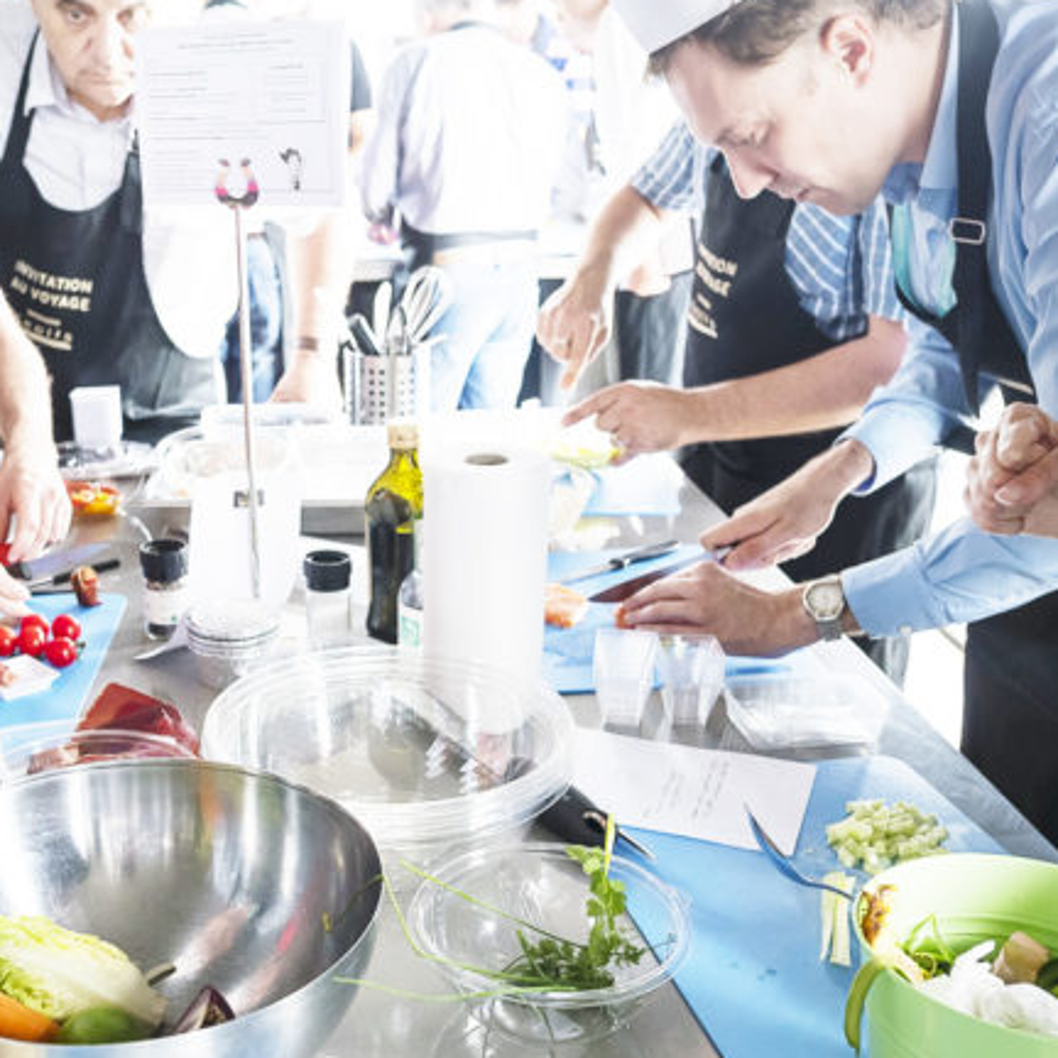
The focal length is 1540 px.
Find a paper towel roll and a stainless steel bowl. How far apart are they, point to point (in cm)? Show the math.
Paper towel roll: pixel (486, 557), depth ≈ 128.9 cm
Stainless steel bowl: pixel (155, 902), depth ≈ 105.8 cm
Offset across the image ≈ 34.7 cm
Depth offset = 128.9 - 105.8 = 23.1 cm
Straight-line distance = √(offset across the image² + depth offset²) = √(34.7² + 23.1²) = 41.7 cm
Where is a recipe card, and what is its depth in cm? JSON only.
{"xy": [691, 789], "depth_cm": 125.7}
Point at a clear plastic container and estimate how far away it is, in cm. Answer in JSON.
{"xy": [400, 740], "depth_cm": 130.6}
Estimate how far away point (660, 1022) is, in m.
1.003
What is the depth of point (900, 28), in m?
1.518
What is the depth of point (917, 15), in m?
1.522
